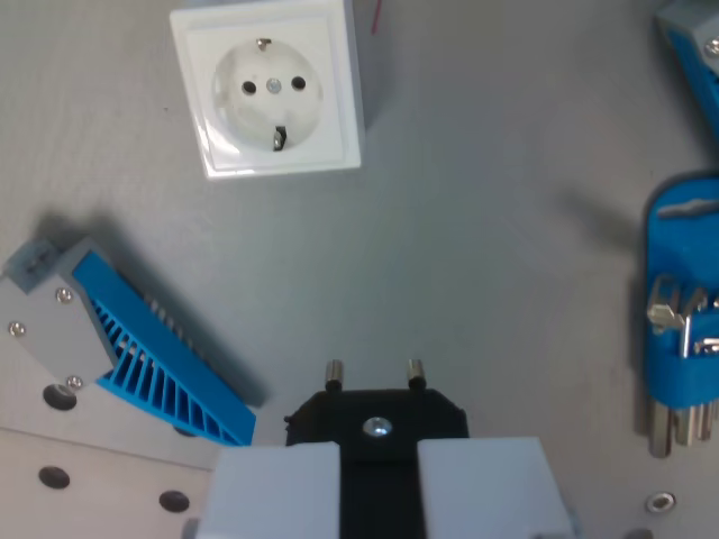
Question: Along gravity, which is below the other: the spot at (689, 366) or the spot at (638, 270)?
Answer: spot at (638, 270)

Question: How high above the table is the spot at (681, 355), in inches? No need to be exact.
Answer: 1

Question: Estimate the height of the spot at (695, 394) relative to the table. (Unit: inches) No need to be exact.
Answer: 1

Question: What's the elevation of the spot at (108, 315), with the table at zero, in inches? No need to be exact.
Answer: 1

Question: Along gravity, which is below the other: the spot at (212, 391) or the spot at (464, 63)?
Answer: spot at (464, 63)

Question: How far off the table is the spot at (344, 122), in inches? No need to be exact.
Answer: 2

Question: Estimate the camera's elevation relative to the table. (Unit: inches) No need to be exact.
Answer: 12

